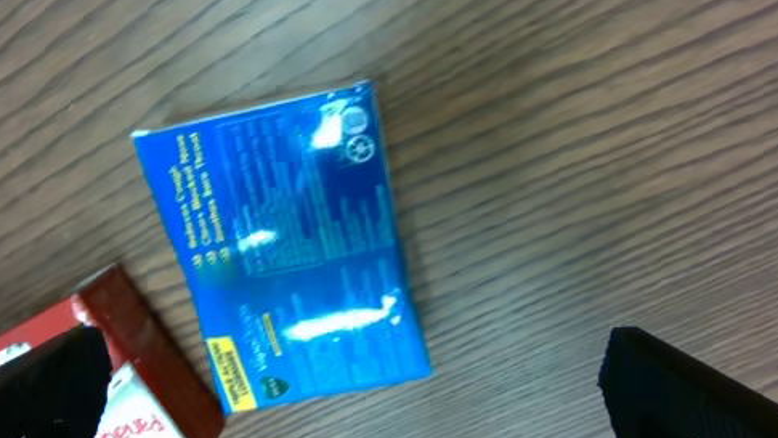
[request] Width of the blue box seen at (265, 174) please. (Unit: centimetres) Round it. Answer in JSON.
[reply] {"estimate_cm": 7}
